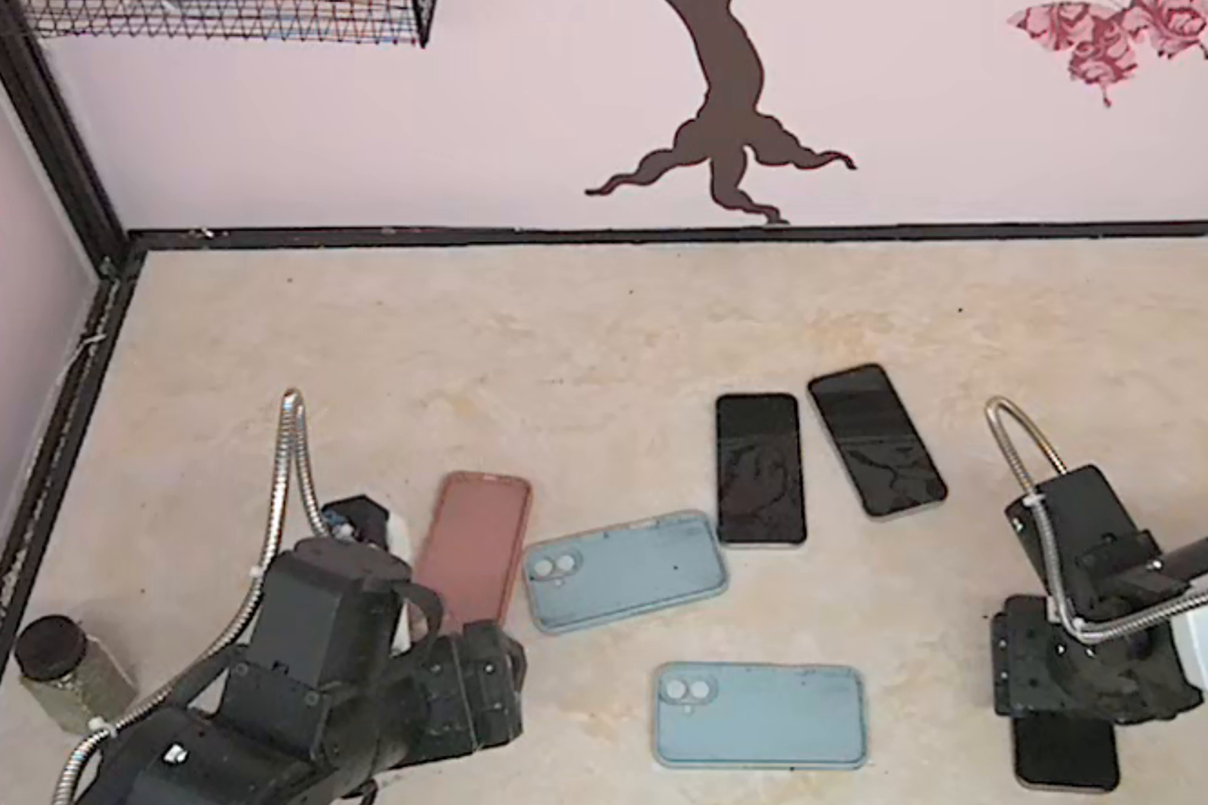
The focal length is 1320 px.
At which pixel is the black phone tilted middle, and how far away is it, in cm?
(871, 427), 108.3 cm
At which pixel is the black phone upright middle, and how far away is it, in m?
(756, 437), 1.092 m
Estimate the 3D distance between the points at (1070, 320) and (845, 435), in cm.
25.2
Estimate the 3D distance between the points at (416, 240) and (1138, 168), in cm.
68.9
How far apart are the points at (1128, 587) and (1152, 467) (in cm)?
39.8
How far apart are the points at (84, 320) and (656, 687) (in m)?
0.675
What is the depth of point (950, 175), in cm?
124.9
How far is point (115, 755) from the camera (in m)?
0.544
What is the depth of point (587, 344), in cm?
115.3
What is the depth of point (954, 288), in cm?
120.4
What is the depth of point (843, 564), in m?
1.016
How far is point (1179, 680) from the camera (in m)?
0.674
